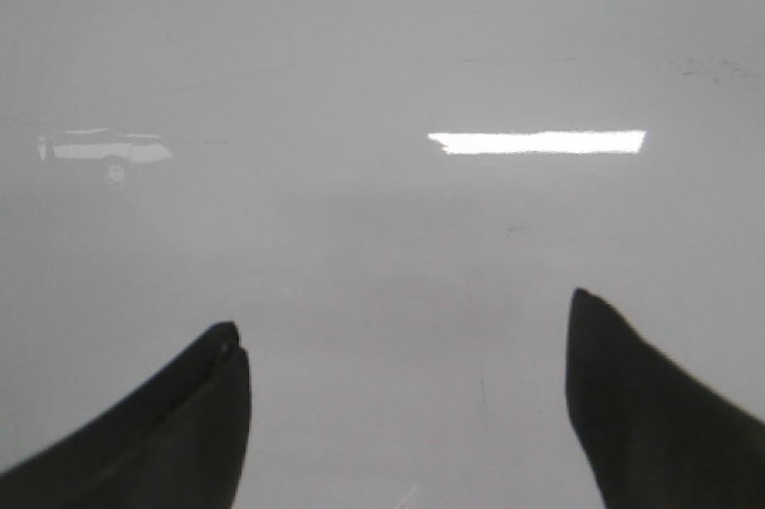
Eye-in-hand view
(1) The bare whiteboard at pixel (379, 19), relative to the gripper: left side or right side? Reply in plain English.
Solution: Confirmed: left.
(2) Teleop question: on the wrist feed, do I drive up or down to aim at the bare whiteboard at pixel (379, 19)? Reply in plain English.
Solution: Up, toward the bare whiteboard at pixel (379, 19).
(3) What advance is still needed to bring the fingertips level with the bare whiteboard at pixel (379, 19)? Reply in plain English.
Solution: Around 0.288 meters to go.
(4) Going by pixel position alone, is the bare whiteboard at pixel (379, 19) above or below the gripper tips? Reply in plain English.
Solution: The bare whiteboard at pixel (379, 19) appears above the gripper tips in the 2D image.
